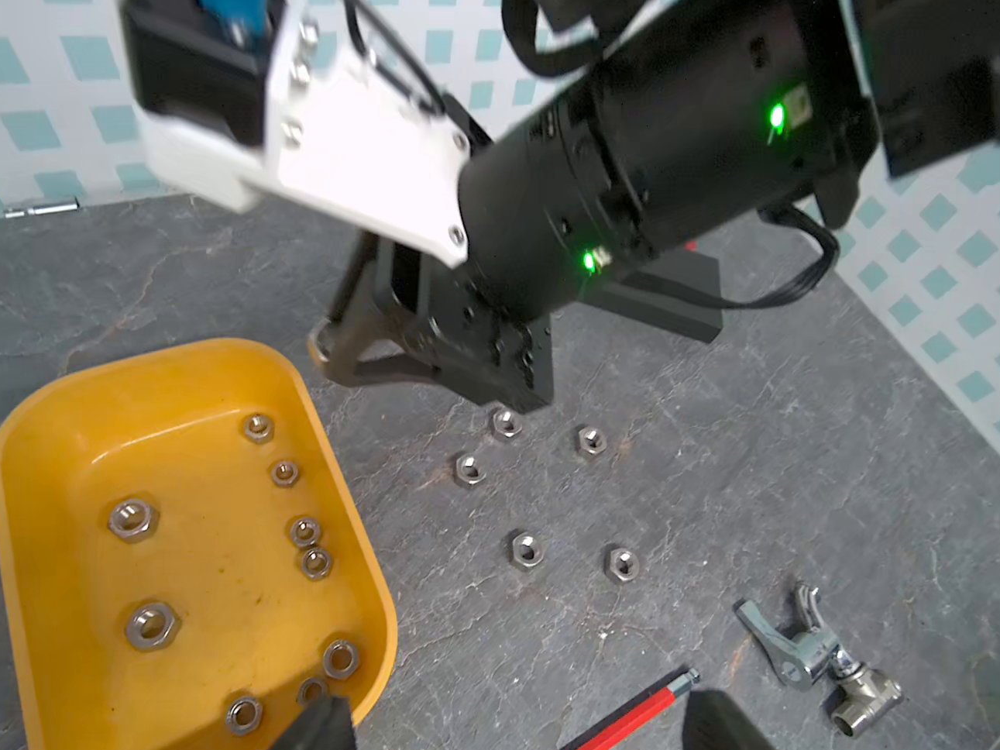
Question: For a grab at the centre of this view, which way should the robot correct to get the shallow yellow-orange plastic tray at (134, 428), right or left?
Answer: left

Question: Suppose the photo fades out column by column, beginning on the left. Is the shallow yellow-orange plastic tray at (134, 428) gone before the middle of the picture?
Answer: yes

